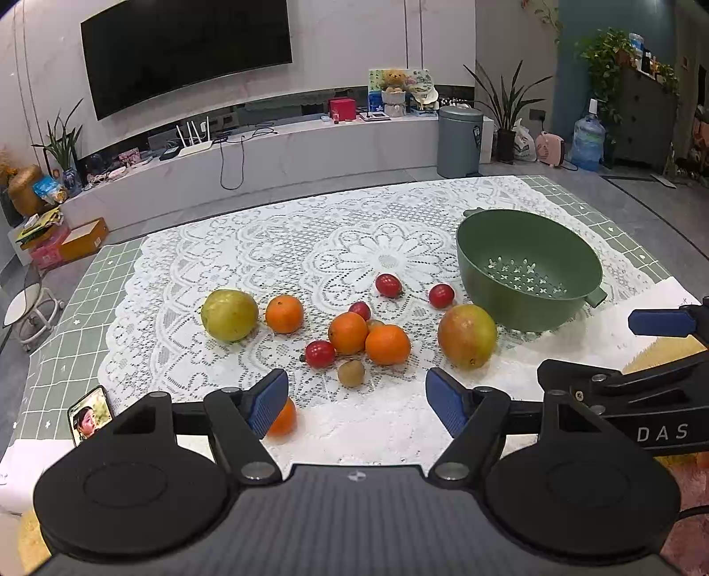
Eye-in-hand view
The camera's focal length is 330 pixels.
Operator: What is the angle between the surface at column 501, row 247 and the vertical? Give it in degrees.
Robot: 11
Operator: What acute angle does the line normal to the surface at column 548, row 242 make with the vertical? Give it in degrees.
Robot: 74
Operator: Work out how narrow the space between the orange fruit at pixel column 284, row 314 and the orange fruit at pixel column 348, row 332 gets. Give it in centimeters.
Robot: 4.8
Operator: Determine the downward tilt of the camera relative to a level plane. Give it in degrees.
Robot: 40
